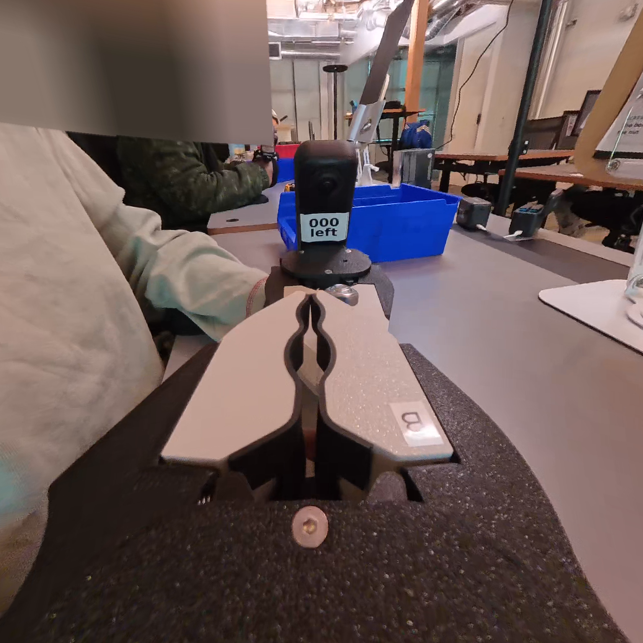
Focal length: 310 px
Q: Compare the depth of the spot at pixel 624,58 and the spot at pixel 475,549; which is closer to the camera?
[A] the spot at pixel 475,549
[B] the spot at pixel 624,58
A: A
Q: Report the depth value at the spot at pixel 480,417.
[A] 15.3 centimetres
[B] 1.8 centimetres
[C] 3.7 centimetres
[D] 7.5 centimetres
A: D
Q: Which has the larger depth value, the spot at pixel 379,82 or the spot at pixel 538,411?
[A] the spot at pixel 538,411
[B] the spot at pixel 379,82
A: B
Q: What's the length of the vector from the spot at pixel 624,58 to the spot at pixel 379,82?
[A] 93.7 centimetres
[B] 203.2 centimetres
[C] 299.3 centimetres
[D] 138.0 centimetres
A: A
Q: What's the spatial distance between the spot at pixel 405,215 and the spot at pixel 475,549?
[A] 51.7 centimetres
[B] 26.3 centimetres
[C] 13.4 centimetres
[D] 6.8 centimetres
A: A
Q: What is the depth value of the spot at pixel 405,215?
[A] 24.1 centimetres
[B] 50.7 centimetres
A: B
